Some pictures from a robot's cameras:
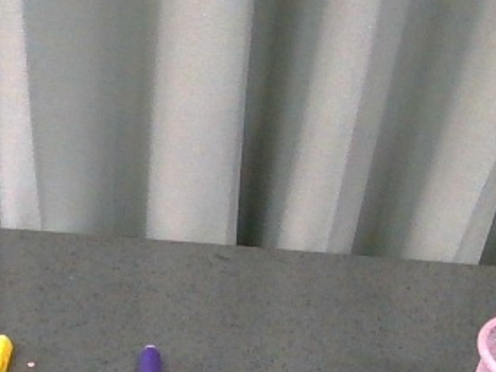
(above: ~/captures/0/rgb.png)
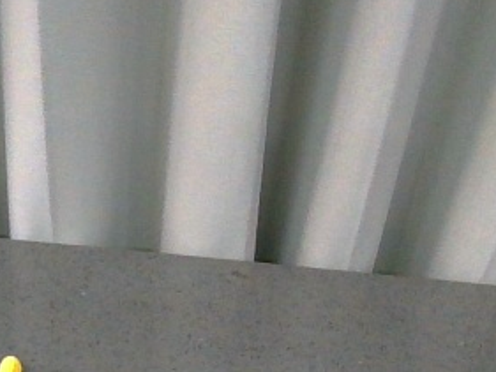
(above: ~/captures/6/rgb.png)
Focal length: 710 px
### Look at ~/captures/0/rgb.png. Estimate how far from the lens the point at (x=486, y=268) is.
Approximately 28.0 inches.

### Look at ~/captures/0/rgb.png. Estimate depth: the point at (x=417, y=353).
Approximately 22.1 inches.

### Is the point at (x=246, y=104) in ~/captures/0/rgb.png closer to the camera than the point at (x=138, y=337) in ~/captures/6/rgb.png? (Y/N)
N.

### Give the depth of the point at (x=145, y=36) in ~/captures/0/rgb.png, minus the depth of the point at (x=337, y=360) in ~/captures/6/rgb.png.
3.3 inches.

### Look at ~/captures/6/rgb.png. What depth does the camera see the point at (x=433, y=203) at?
Approximately 27.2 inches.

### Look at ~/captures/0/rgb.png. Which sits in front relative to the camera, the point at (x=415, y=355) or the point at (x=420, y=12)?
The point at (x=415, y=355).

